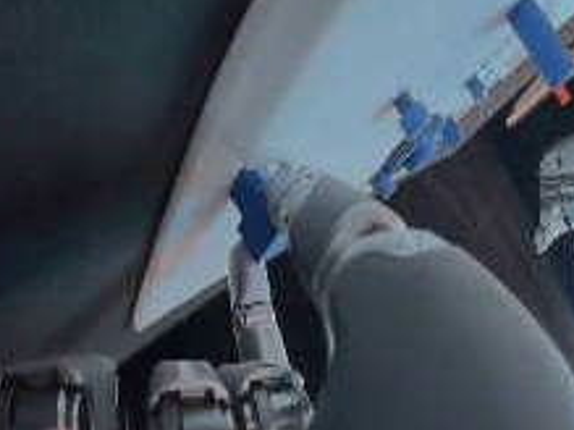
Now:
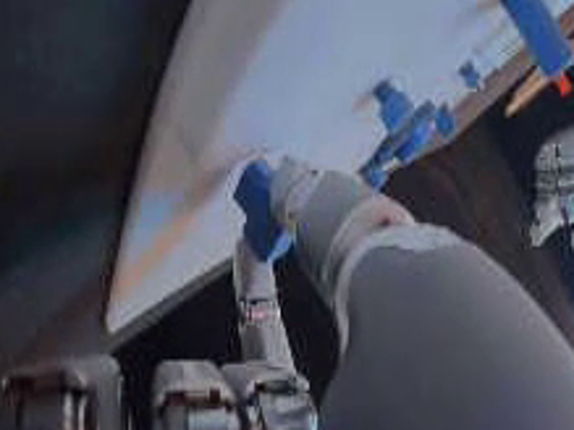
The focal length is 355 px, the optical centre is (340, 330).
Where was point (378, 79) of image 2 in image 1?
[398, 91]
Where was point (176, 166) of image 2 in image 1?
[212, 172]
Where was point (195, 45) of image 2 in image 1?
[240, 61]
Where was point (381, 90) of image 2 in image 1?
[400, 101]
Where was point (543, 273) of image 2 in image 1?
[543, 279]
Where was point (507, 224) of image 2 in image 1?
[510, 231]
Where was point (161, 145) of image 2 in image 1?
[201, 152]
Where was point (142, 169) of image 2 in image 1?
[182, 174]
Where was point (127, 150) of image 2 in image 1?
[167, 156]
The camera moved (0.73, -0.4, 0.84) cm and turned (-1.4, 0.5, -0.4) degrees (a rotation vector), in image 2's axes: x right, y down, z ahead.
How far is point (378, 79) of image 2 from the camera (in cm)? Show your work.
Same point in image 1: (398, 91)
Lens distortion: too large to triangulate
Depth by eye ≈ 12.1 cm
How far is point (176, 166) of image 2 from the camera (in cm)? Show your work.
Same point in image 1: (212, 172)
Lens distortion: too large to triangulate
Depth by eye ≈ 9.4 cm
